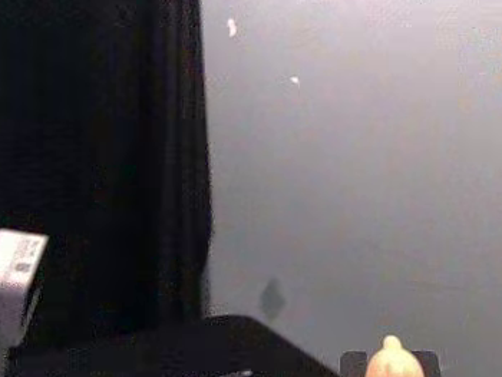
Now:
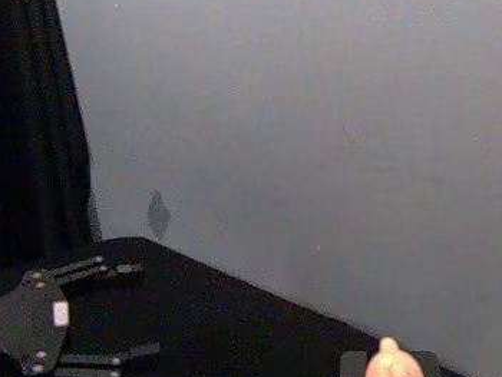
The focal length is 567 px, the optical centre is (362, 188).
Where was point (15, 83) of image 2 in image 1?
[158, 161]
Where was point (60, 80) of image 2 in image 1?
[198, 161]
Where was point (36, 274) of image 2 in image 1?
out of view
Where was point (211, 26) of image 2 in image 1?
[355, 136]
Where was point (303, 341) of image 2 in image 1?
out of view
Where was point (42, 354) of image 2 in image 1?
out of view
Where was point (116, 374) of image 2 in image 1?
out of view
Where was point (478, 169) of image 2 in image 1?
out of view
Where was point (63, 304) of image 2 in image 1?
out of view
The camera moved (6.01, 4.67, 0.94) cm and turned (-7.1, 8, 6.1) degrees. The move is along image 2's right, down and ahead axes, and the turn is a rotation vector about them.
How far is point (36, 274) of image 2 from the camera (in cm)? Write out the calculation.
In image 1: out of view, so can't triangulate
Estimated depth ≈ 38.2 cm
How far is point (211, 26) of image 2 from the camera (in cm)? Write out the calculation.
In image 1: (355, 136)
Lens distortion: small
Without the rotation = (355, 136) rotated by (7.1, -8, -6.1) degrees = (265, 68)
Shift in x = 265 − 211 = 54 px
Pixels from centre = 265 − 362 = -97 px
Depth = (focal length × move right − pixels from centre × move ahead) / shift = (567 × 6.01 − (-97) × 0.94) / 54 = (3407.67 − (-91.18)) / 54 = 3498.85 / 54 = 64.8 cm
